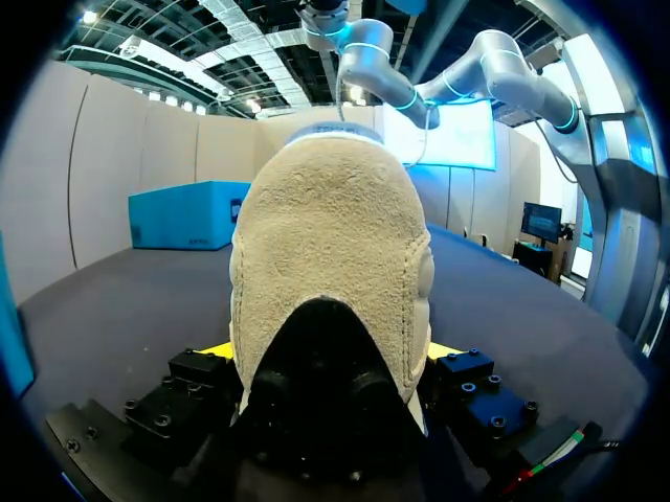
Check: point (487, 156) nearer than 3 ft to camera?
Answer:
No.
Is the camera more than 10 ft away from point (405, 128)?
Answer:
No.
how far away is point (469, 201) from the camera in this shot
Round it.
Answer:
6 ft.
